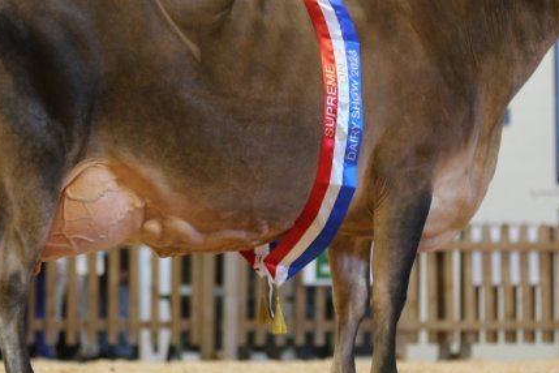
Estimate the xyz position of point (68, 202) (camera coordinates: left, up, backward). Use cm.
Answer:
(75, -6, -445)

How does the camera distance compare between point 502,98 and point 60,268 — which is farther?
point 60,268

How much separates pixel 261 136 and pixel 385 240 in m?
0.62

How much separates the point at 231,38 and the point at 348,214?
0.84m

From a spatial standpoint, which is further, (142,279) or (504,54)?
(142,279)

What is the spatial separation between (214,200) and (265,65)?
524mm

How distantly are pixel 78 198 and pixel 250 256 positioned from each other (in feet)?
2.99

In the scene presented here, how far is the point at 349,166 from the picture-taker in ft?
15.4

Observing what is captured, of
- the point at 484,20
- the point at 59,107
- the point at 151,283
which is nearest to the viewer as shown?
the point at 59,107

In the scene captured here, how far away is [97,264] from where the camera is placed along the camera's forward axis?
9.52 metres

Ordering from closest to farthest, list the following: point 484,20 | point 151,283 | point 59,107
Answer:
point 59,107 → point 484,20 → point 151,283

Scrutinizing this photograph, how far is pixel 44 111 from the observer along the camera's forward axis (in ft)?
14.0

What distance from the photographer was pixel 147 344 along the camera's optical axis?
1033cm

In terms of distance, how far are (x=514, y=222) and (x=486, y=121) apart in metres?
9.02

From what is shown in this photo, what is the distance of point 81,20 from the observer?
4.36 meters

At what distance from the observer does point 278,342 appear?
10021 mm

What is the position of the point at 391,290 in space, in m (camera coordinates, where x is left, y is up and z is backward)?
(-0.42, -0.38, -4.75)

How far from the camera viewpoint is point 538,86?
1413 cm

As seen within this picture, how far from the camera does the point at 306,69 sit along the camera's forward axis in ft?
15.3

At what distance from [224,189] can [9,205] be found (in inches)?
30.2

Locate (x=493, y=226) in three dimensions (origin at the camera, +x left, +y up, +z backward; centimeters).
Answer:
(-178, -33, -1062)

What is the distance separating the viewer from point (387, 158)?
476cm

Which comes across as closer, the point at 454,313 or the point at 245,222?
the point at 245,222
